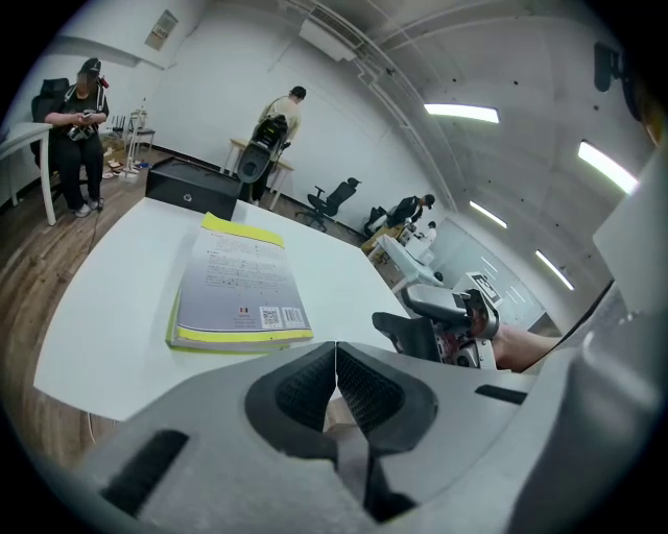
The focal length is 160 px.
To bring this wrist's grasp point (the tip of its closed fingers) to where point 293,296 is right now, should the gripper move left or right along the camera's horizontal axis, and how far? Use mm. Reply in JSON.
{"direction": "left", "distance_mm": 76}

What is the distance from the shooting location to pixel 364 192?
3.704 metres

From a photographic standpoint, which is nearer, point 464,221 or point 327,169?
point 327,169

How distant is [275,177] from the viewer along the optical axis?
9.336ft

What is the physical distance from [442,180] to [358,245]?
297.2 centimetres

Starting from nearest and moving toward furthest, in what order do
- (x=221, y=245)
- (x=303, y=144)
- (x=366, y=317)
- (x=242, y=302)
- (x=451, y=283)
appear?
1. (x=242, y=302)
2. (x=221, y=245)
3. (x=366, y=317)
4. (x=303, y=144)
5. (x=451, y=283)

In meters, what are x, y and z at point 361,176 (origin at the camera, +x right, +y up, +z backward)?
(0.650, 2.085, -3.416)

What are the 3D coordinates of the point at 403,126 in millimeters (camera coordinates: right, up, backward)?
(1414, 2828, -2450)

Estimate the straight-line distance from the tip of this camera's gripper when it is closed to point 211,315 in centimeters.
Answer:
16.2

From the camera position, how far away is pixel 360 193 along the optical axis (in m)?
3.692

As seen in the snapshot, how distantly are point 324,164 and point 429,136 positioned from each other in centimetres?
265.2

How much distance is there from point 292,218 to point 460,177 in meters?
4.398

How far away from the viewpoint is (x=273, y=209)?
2.516m

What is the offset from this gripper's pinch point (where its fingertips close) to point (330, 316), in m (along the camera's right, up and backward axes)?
(-0.017, -0.064, -0.236)

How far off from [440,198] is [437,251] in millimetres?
1834

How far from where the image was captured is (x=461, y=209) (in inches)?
174.71

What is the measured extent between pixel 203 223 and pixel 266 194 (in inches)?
119.44

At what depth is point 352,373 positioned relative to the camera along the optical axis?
0.280ft

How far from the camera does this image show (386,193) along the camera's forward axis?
3.883 meters

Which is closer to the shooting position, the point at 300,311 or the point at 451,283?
the point at 300,311

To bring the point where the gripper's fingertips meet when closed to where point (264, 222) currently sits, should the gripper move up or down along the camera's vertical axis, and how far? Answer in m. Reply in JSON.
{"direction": "up", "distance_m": 0.189}

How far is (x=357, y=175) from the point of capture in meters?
3.370

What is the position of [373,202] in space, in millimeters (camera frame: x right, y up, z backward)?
(1037, 1653, -3972)

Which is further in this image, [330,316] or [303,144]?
[303,144]

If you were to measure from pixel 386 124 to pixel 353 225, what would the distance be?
2.641 metres

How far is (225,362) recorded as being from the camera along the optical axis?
6.29 inches

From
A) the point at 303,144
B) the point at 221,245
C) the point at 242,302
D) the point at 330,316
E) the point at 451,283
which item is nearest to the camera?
the point at 242,302
